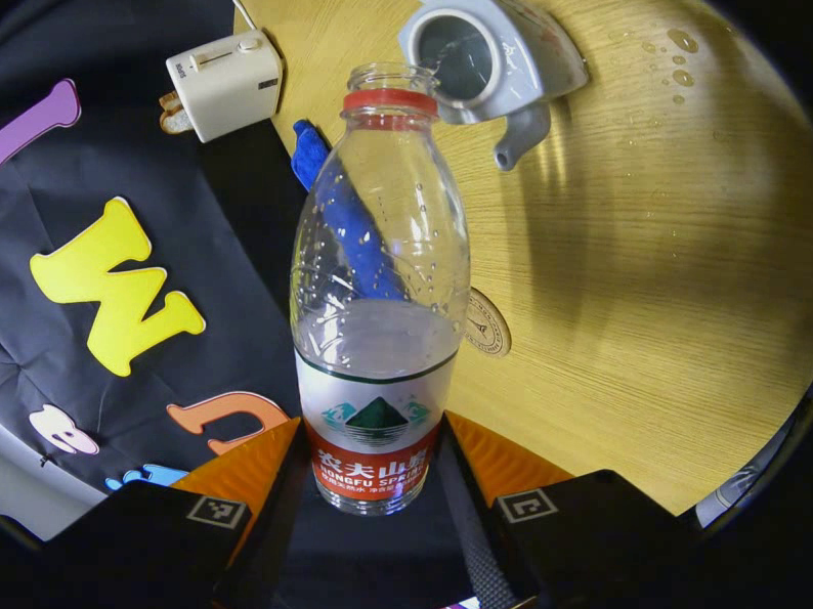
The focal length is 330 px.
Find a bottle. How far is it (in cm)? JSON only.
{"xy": [379, 271], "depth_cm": 9.2}
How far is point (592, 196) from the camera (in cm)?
14.7
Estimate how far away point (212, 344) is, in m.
0.604
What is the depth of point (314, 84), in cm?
33.9
